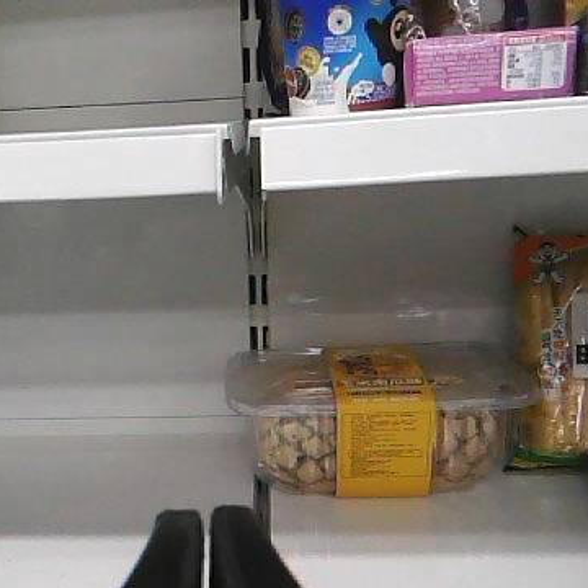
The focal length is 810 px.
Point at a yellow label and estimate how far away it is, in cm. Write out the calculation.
Pixel: (384, 392)
Endpoints: (336, 424), (434, 418)
Size in pixels = sqrt((434 - 336)^2 + (424 - 418)^2) = 98 px
Actual size: about 7.2 cm
Depth = focal length * actual size / size in pixels = 810 * 7.2 / 98 = 59.5 cm
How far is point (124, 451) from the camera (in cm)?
77.5
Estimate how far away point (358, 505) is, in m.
0.638
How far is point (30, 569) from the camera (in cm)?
58.3
